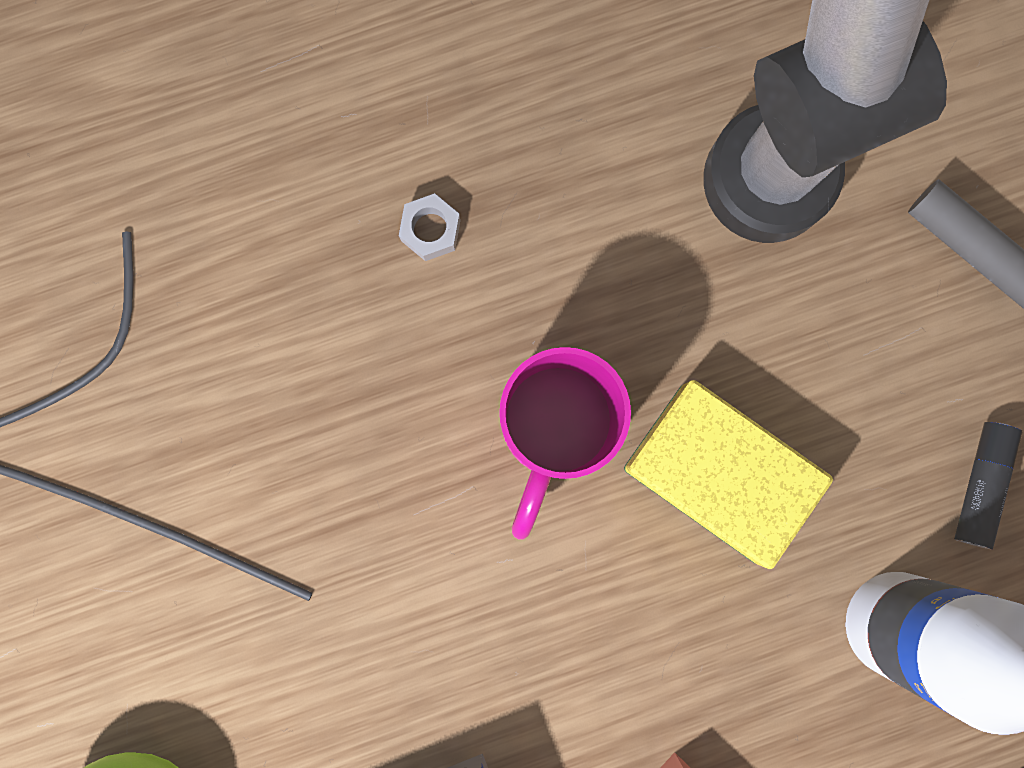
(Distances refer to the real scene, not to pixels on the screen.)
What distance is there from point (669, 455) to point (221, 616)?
0.894ft

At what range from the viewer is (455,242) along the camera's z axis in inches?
25.85

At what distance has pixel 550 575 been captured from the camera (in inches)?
25.58

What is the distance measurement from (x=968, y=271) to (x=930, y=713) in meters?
0.257

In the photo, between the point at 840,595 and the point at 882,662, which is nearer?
the point at 882,662

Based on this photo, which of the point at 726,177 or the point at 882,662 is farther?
the point at 726,177

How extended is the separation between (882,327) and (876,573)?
5.64 inches

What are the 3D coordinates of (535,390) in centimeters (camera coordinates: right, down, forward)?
(1.4, 0.4, 65.3)

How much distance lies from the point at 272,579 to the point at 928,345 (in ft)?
1.327

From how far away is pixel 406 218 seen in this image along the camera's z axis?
648 mm

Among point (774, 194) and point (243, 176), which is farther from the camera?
point (243, 176)

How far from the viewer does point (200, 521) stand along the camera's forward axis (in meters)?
0.652

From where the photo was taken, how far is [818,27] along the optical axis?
1.480ft

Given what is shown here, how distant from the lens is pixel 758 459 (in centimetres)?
61.8

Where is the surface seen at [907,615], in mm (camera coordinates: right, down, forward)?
(197, 115, 561)

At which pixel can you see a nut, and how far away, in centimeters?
(421, 210), 65.1 centimeters

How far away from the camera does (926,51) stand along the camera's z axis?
0.477m

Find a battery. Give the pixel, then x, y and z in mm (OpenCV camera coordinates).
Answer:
(988, 484), at (268, 57, 633)

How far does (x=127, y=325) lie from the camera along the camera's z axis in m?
0.656
